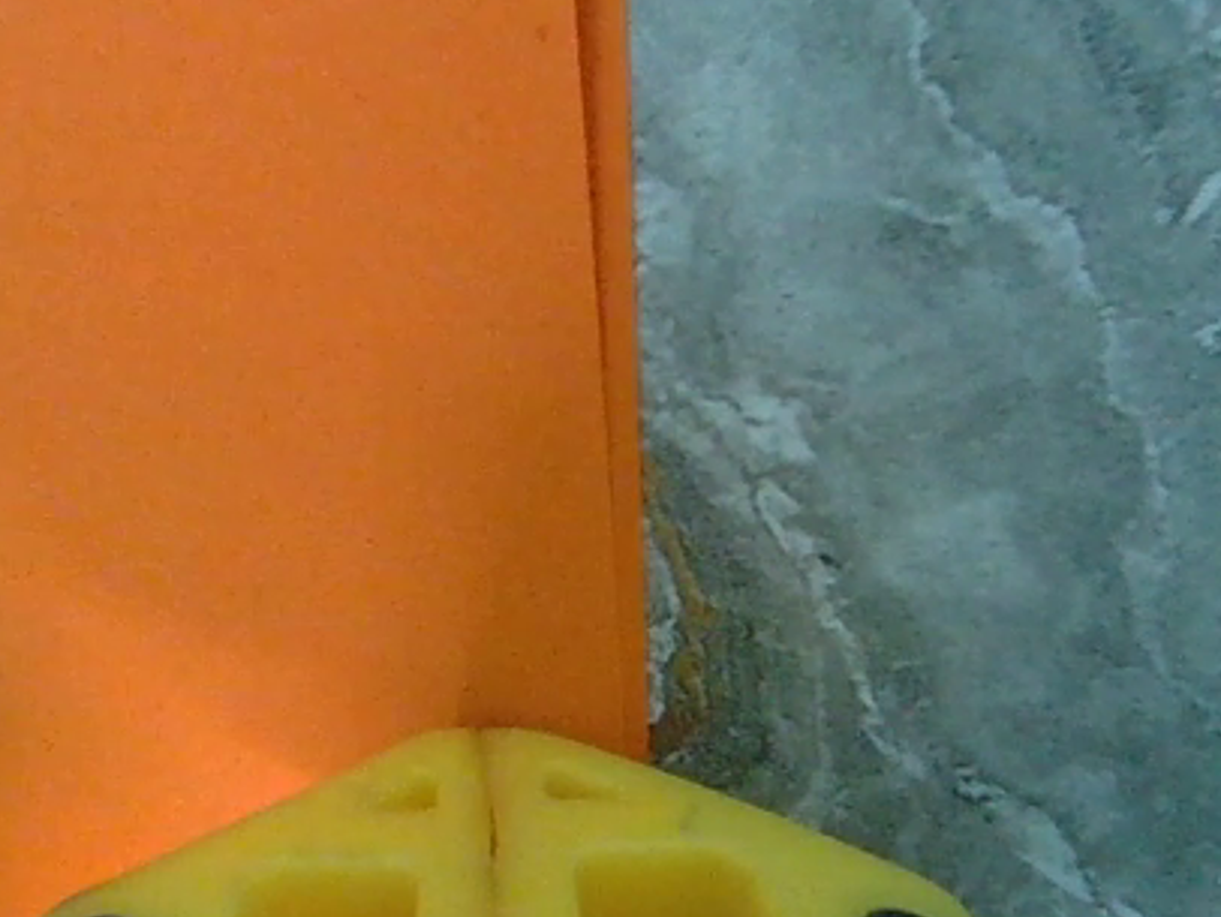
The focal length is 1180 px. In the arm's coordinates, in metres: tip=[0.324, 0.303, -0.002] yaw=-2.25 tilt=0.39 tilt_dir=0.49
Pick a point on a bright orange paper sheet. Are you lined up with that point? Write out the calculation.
Bright orange paper sheet: pixel (88, 40)
Spot straight below the gripper: (504, 788)
Offset right in the image: about -0.029 m
Offset up in the image: about 0.059 m
Image right, in the arm's axes = (cos(yaw), sin(yaw)) = (cos(-2.25), sin(-2.25)) = (-0.628, -0.778)
Image up, in the arm's axes = (-sin(yaw), cos(yaw)) = (0.778, -0.628)
Move = offset right * image right + offset up * image up = -0.029 * (-0.628, -0.778) + 0.059 * (0.778, -0.628) = (0.064, -0.014) m
New position = tip + move = (0.324, 0.303) + (0.064, -0.014) = (0.388, 0.289) m
Distance to move = sqrt(0.064^2 + (-0.014)^2) = 0.066 m
Lined up (within 0.02 m)? 0.066 >= 0.02, so no
